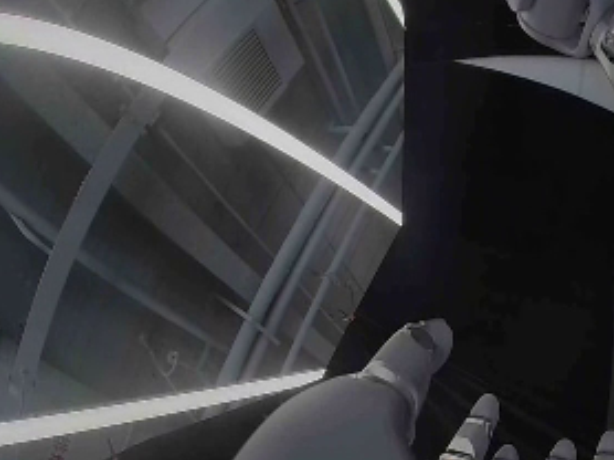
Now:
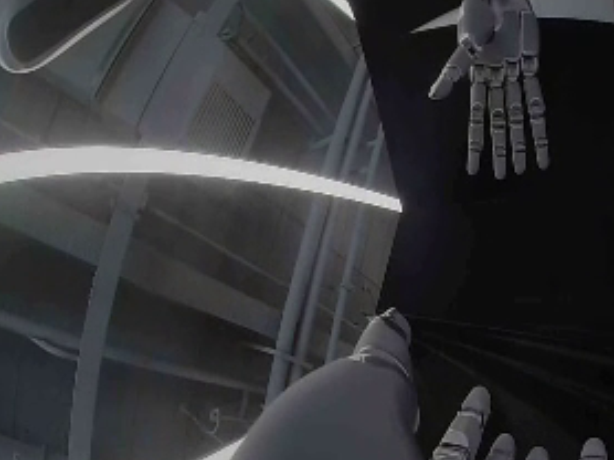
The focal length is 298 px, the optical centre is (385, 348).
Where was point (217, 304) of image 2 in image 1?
[200, 248]
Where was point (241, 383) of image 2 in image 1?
[206, 335]
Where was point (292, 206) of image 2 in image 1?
[296, 180]
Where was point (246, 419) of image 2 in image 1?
[203, 371]
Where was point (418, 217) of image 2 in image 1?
[417, 238]
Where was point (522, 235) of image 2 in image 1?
[510, 292]
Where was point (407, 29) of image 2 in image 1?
[451, 56]
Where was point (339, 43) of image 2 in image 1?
[382, 40]
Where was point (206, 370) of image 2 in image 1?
[174, 309]
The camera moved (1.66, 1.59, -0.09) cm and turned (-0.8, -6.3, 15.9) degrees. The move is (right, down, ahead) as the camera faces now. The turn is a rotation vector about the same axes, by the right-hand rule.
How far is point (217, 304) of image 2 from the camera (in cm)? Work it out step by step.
In image 1: (200, 248)
Lens distortion: too large to triangulate
Depth ≈ 227.4 cm
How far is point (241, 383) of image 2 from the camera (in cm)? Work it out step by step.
In image 1: (206, 335)
Lens distortion: too large to triangulate
Depth ≈ 258.3 cm
